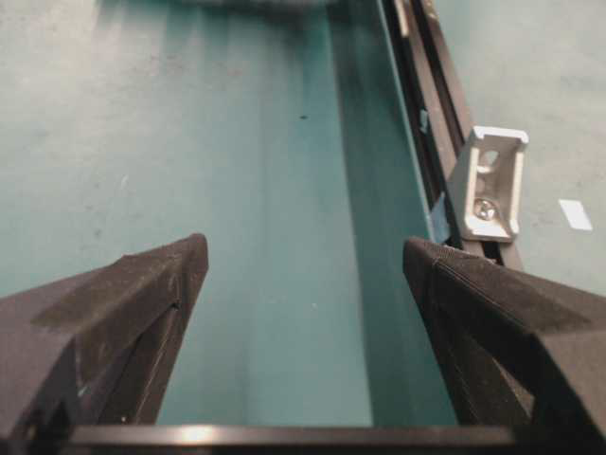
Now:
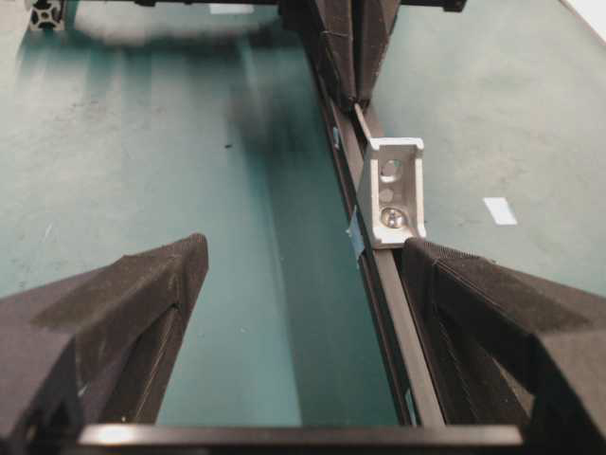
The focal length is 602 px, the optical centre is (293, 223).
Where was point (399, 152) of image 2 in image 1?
[501, 143]
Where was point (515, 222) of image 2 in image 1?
[590, 228]
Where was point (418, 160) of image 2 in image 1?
[520, 154]
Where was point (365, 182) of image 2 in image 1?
[460, 170]
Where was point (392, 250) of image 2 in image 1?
[482, 242]
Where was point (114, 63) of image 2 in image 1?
[192, 18]
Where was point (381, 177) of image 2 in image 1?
[477, 167]
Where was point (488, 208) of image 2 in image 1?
[563, 210]
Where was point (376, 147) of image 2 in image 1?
[480, 135]
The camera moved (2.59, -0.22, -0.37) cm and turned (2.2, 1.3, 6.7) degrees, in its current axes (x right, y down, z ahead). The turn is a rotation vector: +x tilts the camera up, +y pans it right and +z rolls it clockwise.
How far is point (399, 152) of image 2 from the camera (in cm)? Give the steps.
In image 1: (501, 143)
Lens distortion: small
Corrected for the turn = (501, 143) rotated by (-2.2, -1.3, -6.7) degrees = (476, 144)
Parallax in x = 476 - 399 = 77 px
Pixels from centre = 476 - 293 = 183 px
Depth = (focal length * move right - pixels from centre * move ahead) / parallax = (602 * 2.59 - 183 * (-0.37)) / 77 = (1559.18 - (-67.71)) / 77 = 1626.89 / 77 = 21.1 cm
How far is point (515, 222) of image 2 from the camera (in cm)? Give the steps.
In image 1: (590, 228)
Lens distortion: small
Corrected for the turn = (590, 228) rotated by (-2.2, -1.3, -6.7) degrees = (573, 217)
Parallax in x = 573 - 515 = 58 px
Pixels from centre = 573 - 293 = 280 px
Depth = (focal length * move right - pixels from centre * move ahead) / parallax = (602 * 2.59 - 280 * (-0.37)) / 58 = (1559.18 - (-103.6)) / 58 = 1662.78 / 58 = 28.7 cm
